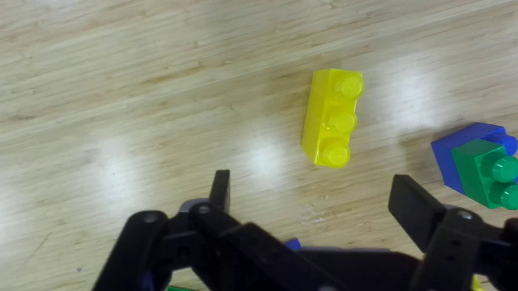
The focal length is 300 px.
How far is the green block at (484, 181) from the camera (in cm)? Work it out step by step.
Real size ≈ 6.9 cm
Opposite edges: (484, 140), (484, 205)
Apparent size = 205 - 140 = 65 px
Distance from the camera = focal length * real size / apparent size = 300 * 6.9 / 65 = 31.8 cm
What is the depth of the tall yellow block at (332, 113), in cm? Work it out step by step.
Real size ≈ 9.2 cm
Opposite edges: (324, 165), (340, 69)
Apparent size = sqrt((340 - 324)^2 + (165 - 69)^2) = 97 px
Distance from the camera = focal length * real size / apparent size = 300 * 9.2 / 97 = 28.5 cm
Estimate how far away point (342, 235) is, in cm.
40.2
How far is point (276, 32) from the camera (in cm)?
34.5
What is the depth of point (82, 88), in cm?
35.8
